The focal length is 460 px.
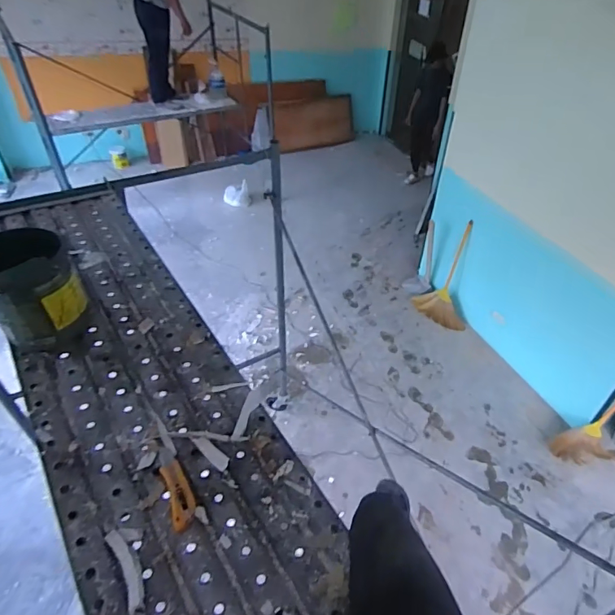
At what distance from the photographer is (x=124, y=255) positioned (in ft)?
4.324

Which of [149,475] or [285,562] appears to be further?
[149,475]

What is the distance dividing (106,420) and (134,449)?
0.311 ft

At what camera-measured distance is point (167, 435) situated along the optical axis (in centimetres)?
90.3

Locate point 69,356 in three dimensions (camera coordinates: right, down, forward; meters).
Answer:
(-0.497, 0.105, 1.047)

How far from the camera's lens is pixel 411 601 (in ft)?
1.984

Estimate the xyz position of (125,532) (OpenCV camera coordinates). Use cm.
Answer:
(-28.5, 36.0, 77.7)

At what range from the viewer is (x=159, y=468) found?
2.792 ft

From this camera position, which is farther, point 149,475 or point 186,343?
point 186,343

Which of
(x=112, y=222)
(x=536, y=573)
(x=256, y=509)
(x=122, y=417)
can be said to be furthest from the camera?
(x=536, y=573)

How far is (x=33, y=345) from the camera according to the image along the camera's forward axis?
1.052 metres

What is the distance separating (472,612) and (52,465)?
2.135m

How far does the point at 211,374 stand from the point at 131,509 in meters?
0.294

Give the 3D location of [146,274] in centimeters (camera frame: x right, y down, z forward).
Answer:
(-41.2, -8.6, 126.1)

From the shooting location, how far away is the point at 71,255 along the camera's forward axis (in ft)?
4.330

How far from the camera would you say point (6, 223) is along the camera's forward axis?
1429 mm

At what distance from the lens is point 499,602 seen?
217.5 cm

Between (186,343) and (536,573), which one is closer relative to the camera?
(186,343)

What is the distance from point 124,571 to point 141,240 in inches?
34.60

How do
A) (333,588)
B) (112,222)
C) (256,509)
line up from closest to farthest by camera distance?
1. (333,588)
2. (256,509)
3. (112,222)

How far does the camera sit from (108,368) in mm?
1026

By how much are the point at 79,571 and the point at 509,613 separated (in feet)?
7.307

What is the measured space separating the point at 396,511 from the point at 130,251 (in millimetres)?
996
